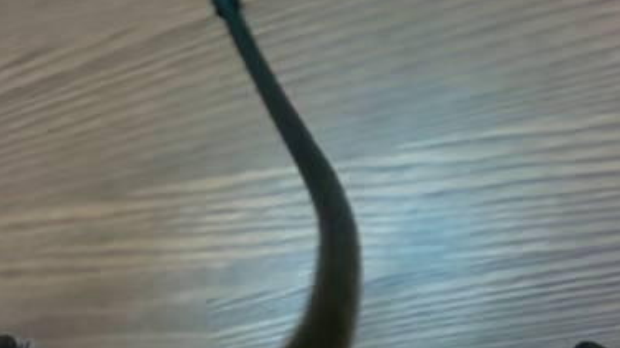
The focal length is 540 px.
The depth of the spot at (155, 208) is 34cm.
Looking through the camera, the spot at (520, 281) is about 28cm away.
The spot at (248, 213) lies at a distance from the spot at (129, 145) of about 10cm.
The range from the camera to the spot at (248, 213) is 32cm.
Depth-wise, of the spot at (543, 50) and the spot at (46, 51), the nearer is the spot at (543, 50).
